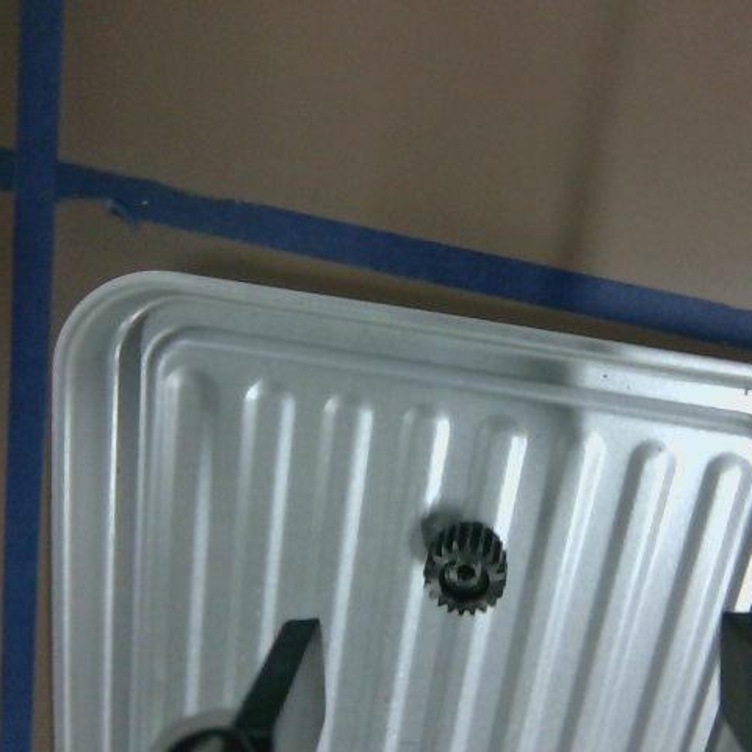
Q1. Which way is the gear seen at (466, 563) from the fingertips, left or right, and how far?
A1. 1.1 centimetres left

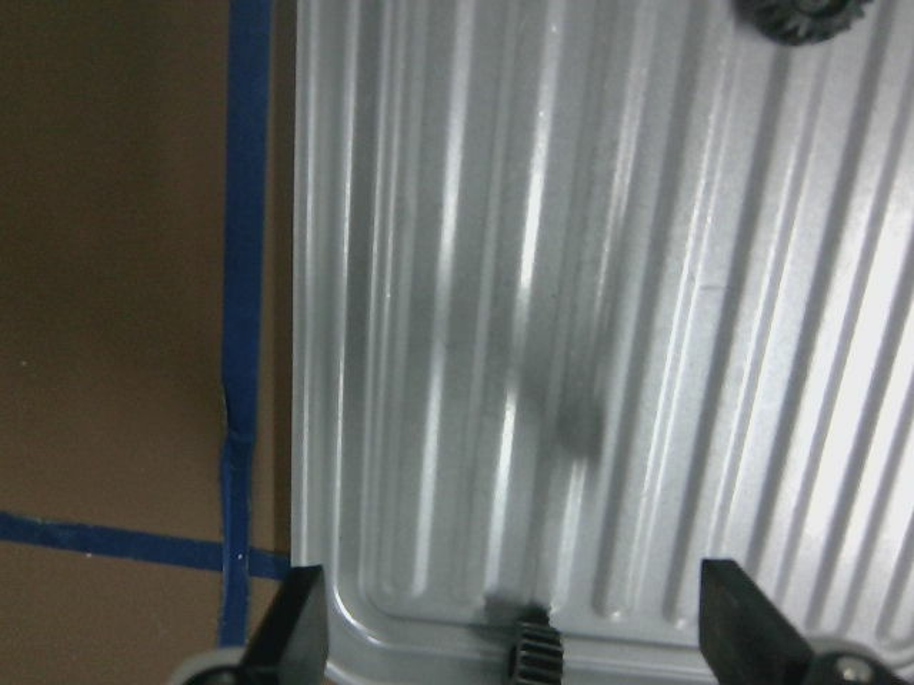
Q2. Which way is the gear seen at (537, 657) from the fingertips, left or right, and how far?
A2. 1.0 centimetres right

